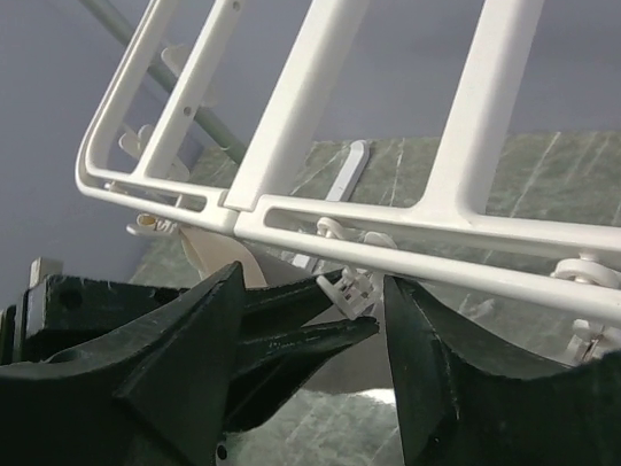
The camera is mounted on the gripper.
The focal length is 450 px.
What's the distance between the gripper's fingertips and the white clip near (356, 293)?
0.042 metres.

